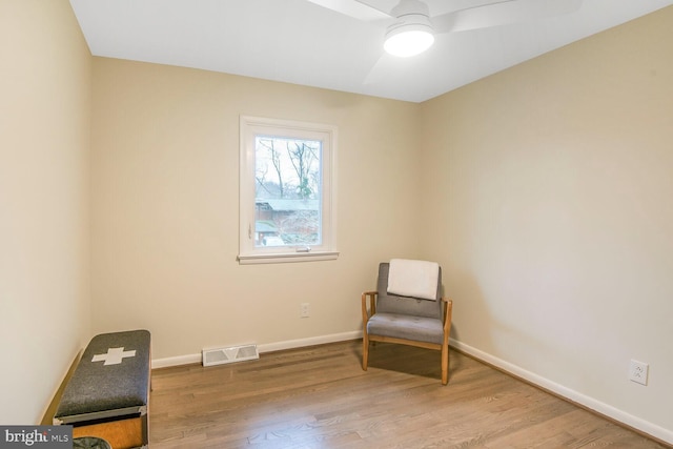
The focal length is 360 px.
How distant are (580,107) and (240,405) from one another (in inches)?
120

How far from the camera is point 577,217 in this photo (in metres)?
2.44

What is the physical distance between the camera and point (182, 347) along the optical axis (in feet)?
9.75

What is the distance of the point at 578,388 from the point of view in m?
2.45

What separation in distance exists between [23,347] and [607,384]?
3134 mm

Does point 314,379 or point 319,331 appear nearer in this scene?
point 314,379

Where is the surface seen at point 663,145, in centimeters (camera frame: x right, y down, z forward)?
(186, -45, 204)

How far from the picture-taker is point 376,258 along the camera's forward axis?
3717 mm

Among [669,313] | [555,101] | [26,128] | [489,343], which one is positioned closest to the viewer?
[26,128]

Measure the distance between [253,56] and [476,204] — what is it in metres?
2.24

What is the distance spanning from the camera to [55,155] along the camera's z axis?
1.80 meters

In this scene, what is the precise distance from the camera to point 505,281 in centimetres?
296

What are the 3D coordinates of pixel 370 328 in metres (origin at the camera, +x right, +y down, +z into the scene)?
(0.28, 0.84, 2.89)

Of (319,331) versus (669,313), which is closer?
(669,313)

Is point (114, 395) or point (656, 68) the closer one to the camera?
point (114, 395)

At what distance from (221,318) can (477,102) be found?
9.68ft

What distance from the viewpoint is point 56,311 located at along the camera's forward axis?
1.81 metres

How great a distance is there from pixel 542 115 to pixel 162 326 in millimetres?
3370

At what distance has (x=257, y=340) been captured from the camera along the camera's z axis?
127 inches

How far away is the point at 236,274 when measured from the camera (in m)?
3.13

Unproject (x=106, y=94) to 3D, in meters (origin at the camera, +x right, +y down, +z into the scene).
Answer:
(-1.72, -0.98, 2.68)

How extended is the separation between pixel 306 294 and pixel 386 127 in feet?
6.19

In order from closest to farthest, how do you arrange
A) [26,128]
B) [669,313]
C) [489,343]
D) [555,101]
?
[26,128] → [669,313] → [555,101] → [489,343]
